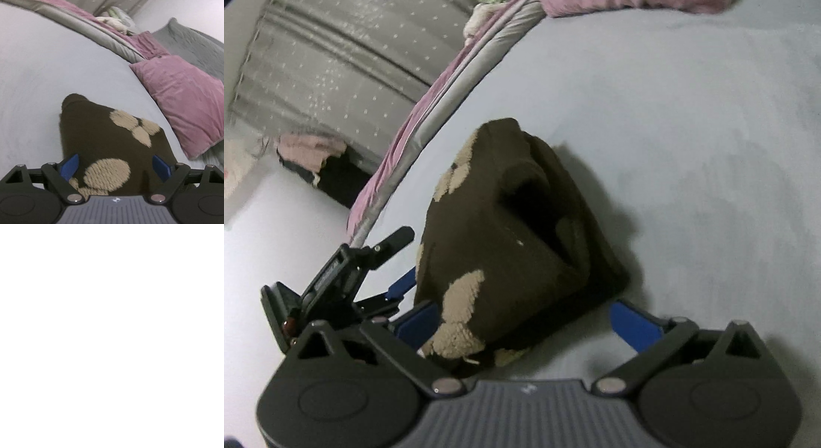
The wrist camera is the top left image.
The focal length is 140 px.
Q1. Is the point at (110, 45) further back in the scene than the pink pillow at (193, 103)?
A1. Yes.

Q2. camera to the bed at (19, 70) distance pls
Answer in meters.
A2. Roughly 0.238 m.

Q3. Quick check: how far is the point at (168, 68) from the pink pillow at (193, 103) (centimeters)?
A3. Roughly 24.9 cm.

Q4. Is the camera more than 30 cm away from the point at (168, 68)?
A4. Yes.

